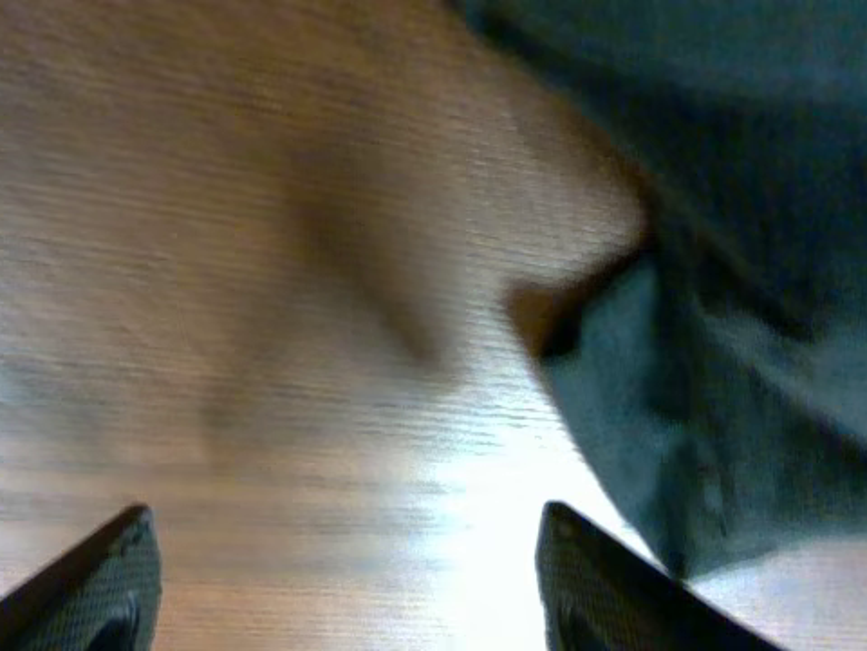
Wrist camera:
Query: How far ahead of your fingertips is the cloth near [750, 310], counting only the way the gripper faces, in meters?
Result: That'd be 0.032m.
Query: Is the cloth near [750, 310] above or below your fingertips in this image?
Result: The cloth near [750, 310] appears above the fingertips in the image.
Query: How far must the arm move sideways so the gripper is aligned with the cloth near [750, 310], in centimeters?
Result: About 7.8cm right, I think.
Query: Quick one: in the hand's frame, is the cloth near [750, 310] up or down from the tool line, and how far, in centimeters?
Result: The gripper should go 2.5cm up.
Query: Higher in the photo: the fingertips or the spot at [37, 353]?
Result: The spot at [37, 353] is higher in the photo.
